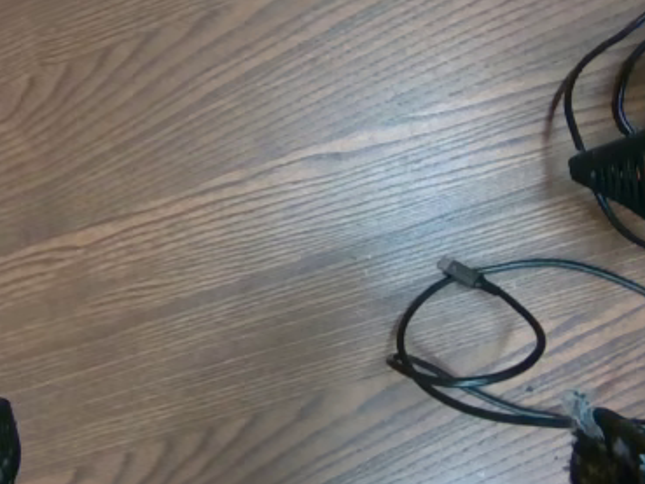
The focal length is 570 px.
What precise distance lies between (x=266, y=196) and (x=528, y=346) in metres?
0.204

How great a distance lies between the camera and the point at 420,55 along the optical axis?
0.396 meters

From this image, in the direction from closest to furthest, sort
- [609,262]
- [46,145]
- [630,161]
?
1. [630,161]
2. [609,262]
3. [46,145]

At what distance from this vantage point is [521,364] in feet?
1.255

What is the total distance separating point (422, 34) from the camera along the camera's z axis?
0.396m

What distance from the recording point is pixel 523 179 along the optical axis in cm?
38.8

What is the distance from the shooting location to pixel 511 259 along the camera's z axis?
38.7cm

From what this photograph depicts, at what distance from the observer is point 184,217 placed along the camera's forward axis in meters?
0.402

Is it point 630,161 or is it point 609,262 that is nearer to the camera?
point 630,161

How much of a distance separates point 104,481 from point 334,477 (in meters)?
0.164

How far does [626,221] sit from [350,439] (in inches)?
9.26

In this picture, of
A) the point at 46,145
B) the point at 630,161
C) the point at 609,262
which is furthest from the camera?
the point at 46,145

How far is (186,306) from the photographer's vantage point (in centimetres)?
40.0

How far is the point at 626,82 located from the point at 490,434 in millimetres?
252

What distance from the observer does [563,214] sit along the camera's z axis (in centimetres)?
38.5

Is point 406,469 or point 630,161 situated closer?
point 630,161

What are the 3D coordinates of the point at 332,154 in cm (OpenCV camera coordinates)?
(0.7, -6.1, 39.7)

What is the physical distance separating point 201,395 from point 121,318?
0.261ft

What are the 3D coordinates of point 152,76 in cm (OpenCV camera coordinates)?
(-12.4, -12.1, 40.8)

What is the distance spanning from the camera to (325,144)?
39.7cm

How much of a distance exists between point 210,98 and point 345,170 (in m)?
0.110

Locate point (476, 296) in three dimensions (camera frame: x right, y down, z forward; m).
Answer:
(0.103, 0.036, 0.387)
